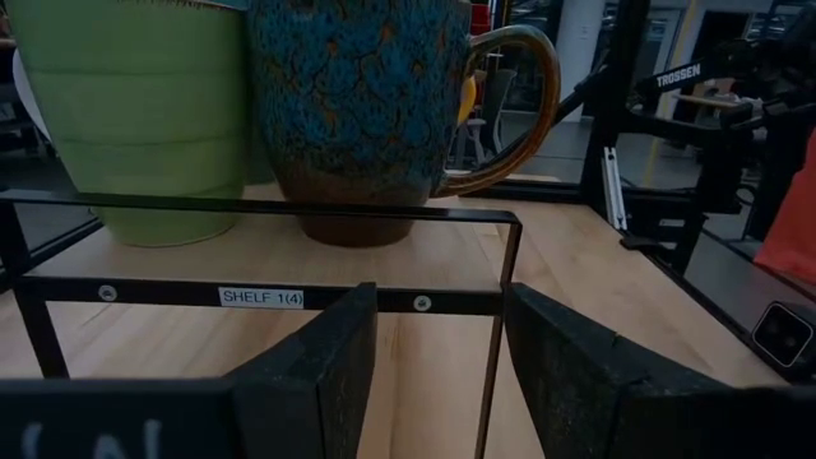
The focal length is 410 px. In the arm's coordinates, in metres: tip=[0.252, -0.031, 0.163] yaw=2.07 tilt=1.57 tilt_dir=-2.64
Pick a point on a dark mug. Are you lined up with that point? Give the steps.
Dark mug: pixel (364, 63)
Where the gripper would land if lowered straight down: below the picture
Gap right in the picture ≈ -0.032 m
Gap up in the picture ≈ 0.066 m
Picture right, in the arm's axes = (cos(yaw), sin(yaw)) = (cos(2.07), sin(2.07)) = (-0.479, 0.878)
Picture up, in the arm's axes = (-sin(yaw), cos(yaw)) = (-0.878, -0.479)
Move = gap right · picture right + gap up · picture up = -0.032 · (-0.479, 0.878) + 0.066 · (-0.878, -0.479) = (-0.043, -0.060) m
New position = tip + move = (0.252, -0.031) + (-0.043, -0.060) = (0.209, -0.091) m
Length of the move = √((-0.043)² + (-0.060)²) = 0.074 m
Lined up (within 0.02 m)? 0.074 ≥ 0.02, so no
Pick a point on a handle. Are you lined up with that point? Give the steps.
Handle: pixel (525, 36)
Where the gripper would land if lowered straight down: below the picture
Gap right in the picture ≈ 0.033 m
Gap up in the picture ≈ 0.097 m
Picture right, in the arm's axes = (cos(yaw), sin(yaw)) = (cos(2.07), sin(2.07)) = (-0.479, 0.878)
Picture up, in the arm's axes = (-sin(yaw), cos(yaw)) = (-0.878, -0.479)
Move = gap right · picture right + gap up · picture up = 0.033 · (-0.479, 0.878) + 0.097 · (-0.878, -0.479) = (-0.101, -0.017) m
New position = tip + move = (0.252, -0.031) + (-0.101, -0.017) = (0.151, -0.048) m
Length of the move = √((-0.101)² + (-0.017)²) = 0.102 m
Lined up (within 0.02 m)? 0.102 ≥ 0.02, so no
